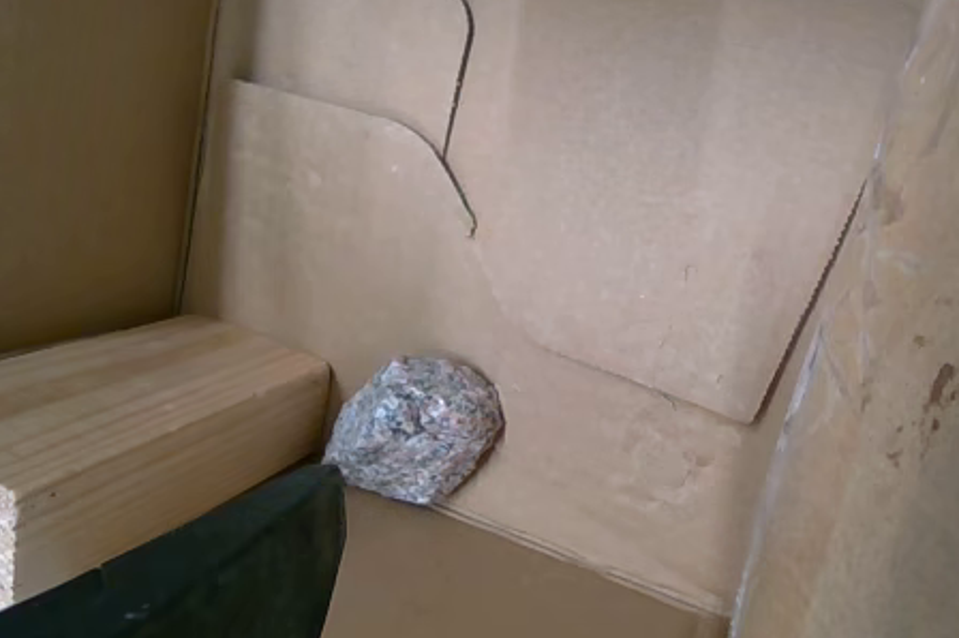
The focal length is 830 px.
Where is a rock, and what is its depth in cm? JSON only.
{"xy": [416, 433], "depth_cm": 26.4}
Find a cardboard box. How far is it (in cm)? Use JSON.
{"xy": [525, 108], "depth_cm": 25.7}
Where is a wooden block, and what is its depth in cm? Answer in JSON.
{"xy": [26, 467], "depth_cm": 19.5}
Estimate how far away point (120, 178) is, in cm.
27.1
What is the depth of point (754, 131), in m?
0.236
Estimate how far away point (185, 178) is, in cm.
29.6
